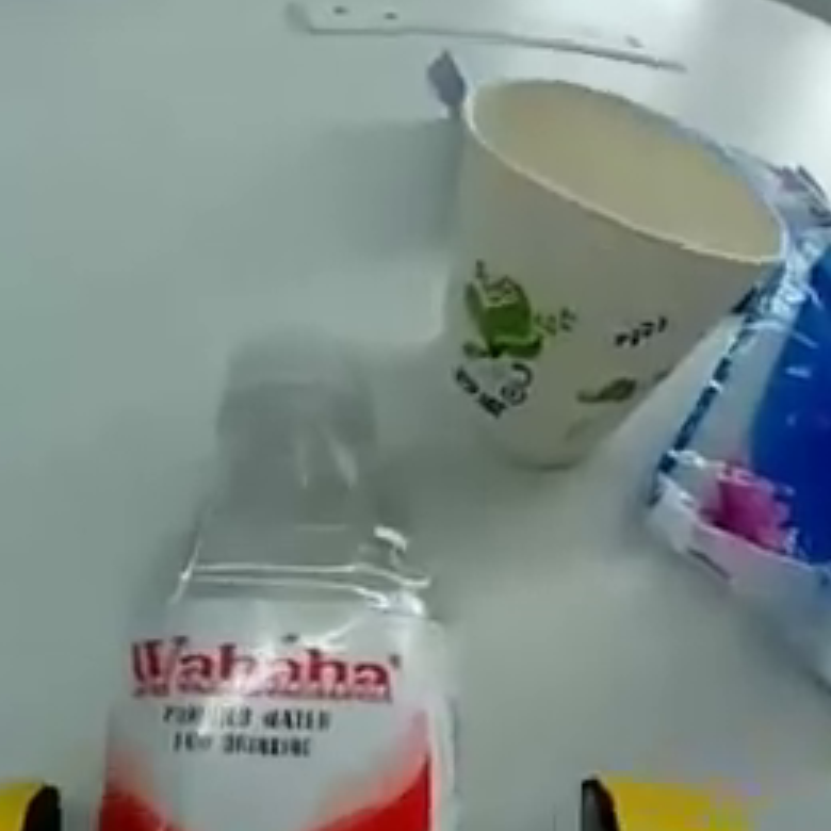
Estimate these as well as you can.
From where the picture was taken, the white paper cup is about 4 inches away.
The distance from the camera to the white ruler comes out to 13 inches.
